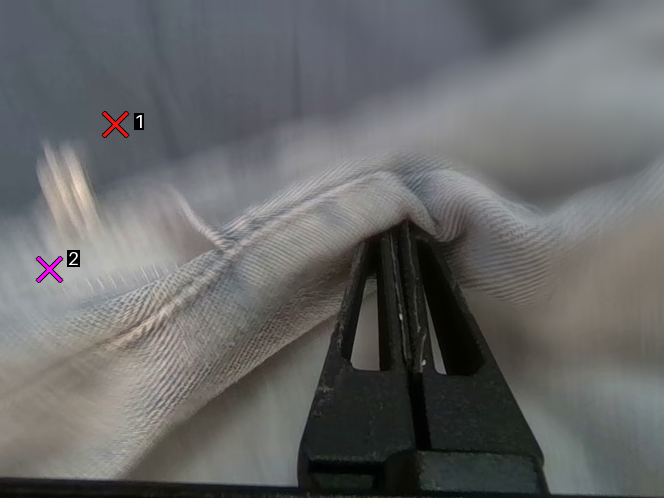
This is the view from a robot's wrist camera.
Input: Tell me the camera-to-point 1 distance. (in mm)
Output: 169 mm.
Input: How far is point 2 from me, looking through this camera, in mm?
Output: 169 mm.
